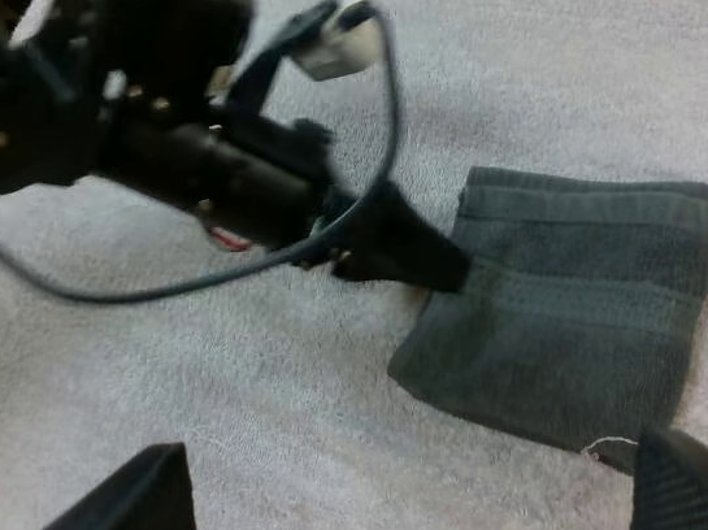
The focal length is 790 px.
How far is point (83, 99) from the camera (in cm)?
30.1
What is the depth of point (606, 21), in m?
0.504
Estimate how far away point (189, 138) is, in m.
0.339
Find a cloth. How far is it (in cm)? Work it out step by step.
Position in the image: (560, 346)
Edge pixels: (517, 434), (599, 183)
Span in the image = √((599 - 517)² + (434 - 183)²) = 264 px
True span ≈ 15.5 cm
Depth = focal length × true span / span in the image = 790 × 15.5 / 264 = 46.4 cm
